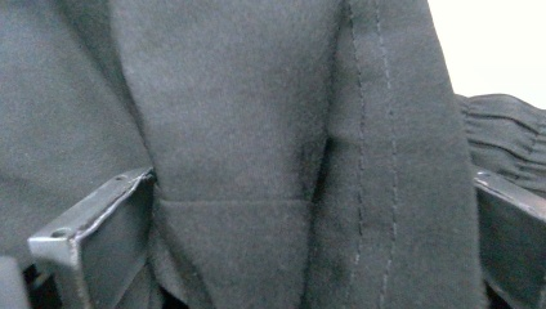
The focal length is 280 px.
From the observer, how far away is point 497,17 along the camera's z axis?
150 millimetres

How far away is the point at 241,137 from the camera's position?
0.075 m

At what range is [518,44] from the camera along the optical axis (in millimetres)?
145

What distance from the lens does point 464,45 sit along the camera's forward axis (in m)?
0.148

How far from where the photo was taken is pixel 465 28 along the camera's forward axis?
0.149 meters

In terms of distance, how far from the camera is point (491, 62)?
146mm

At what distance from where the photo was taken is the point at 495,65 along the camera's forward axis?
146 millimetres

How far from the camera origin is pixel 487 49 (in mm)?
147
